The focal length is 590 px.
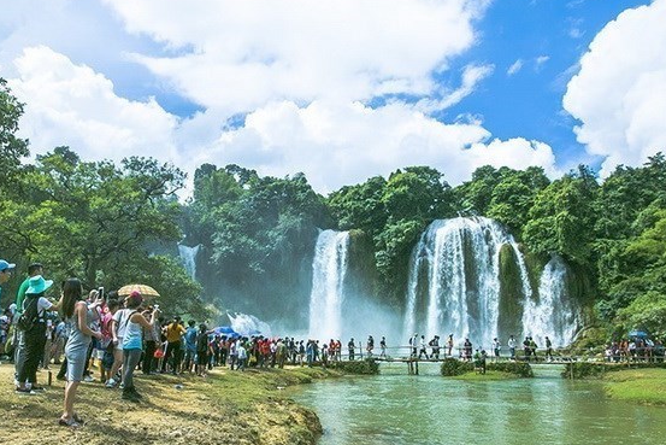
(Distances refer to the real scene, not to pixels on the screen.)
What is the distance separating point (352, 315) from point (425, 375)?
16227 millimetres

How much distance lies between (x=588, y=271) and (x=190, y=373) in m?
36.4

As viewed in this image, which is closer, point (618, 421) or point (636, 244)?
point (618, 421)

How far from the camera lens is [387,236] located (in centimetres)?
4914

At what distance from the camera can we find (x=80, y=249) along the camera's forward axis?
85.9 ft

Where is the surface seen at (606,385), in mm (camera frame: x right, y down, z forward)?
(11478, 6921, 25648)

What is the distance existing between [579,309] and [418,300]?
11.1 metres

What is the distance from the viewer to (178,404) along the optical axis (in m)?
9.17

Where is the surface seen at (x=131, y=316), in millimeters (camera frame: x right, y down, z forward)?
(-2877, 1349, 8192)

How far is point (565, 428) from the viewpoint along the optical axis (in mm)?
14162

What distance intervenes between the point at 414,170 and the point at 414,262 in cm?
1409

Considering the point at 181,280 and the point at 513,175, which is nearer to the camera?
the point at 181,280

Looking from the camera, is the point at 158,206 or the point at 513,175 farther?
the point at 513,175

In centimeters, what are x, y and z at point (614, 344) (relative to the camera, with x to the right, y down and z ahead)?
(1645, 722, 3581)

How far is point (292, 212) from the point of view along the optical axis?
179 ft

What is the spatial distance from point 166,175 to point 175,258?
72.1ft

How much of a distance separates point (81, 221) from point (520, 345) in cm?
2965

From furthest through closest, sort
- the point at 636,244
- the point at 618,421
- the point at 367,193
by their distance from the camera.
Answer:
the point at 367,193 > the point at 636,244 > the point at 618,421

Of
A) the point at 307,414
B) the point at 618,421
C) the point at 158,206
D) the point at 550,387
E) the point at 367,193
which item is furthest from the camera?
the point at 367,193

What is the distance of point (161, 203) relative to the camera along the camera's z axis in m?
32.6

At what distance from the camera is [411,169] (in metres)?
56.9

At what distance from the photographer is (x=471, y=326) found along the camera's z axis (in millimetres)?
42305

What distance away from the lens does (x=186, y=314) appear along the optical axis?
31887 millimetres
